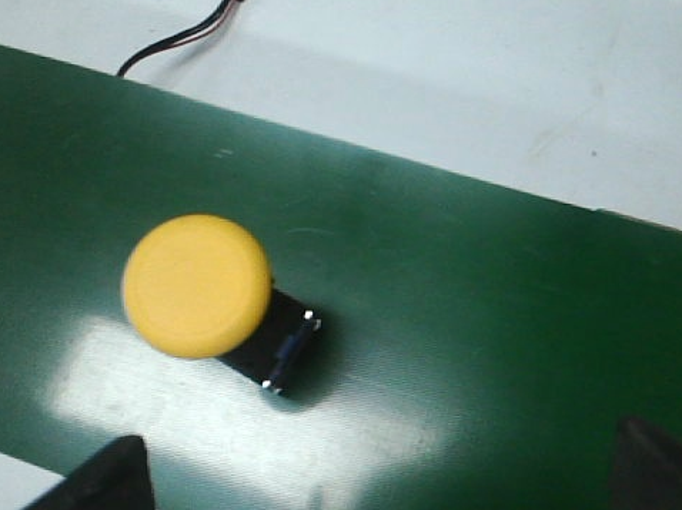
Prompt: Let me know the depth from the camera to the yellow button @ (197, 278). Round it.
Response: Looks like 7 inches.

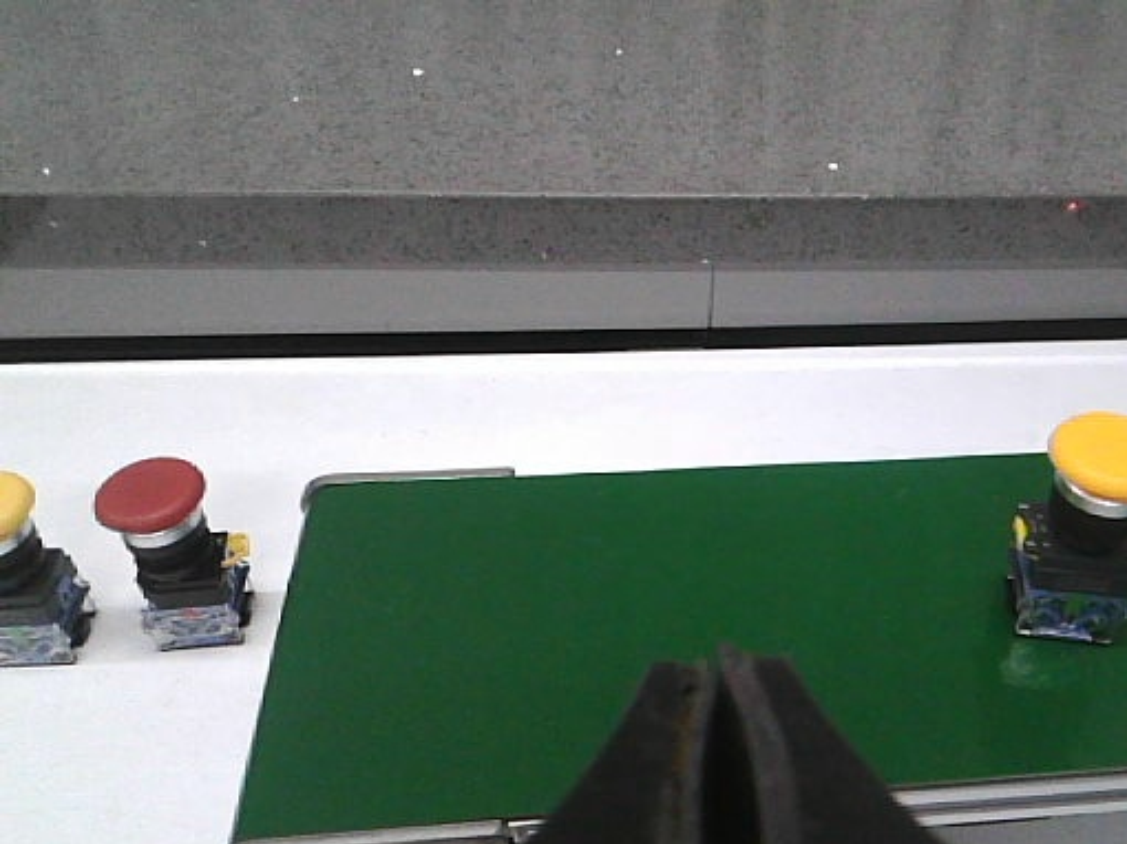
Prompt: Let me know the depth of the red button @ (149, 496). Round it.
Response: Looks like 16 inches.

